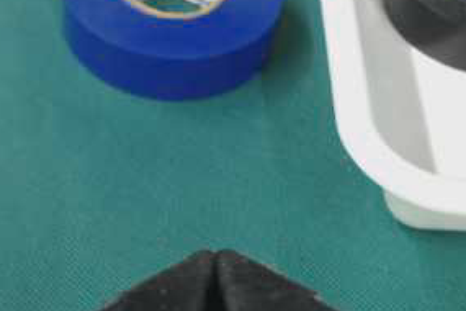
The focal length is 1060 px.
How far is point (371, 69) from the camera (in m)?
0.357
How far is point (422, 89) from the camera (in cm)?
35.6
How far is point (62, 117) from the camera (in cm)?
33.4
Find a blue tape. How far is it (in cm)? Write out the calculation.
Location: (174, 56)
Edge pixels: (66, 9), (280, 9)
Apparent span = 280 − 66 = 214 px
Actual span ≈ 7.0 cm
Distance = focal length × actual span ÷ apparent span = 1060 × 7.0 ÷ 214 = 34.7 cm
